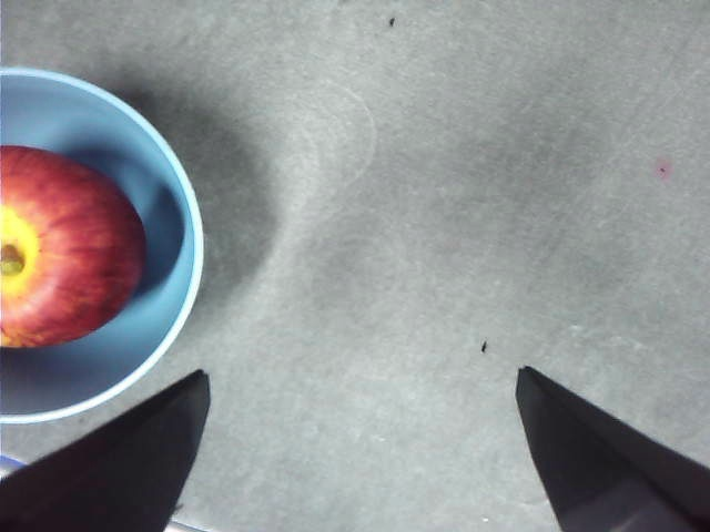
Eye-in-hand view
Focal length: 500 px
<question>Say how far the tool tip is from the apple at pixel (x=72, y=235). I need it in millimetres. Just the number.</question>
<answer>112</answer>
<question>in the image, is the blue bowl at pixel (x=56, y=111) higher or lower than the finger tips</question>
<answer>higher</answer>
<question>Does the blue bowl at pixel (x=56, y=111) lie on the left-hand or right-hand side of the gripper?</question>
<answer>left</answer>
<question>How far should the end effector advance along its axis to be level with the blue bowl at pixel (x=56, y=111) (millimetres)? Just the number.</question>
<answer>98</answer>
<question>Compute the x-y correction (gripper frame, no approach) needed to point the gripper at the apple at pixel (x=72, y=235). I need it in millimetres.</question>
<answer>96 left and 21 up</answer>
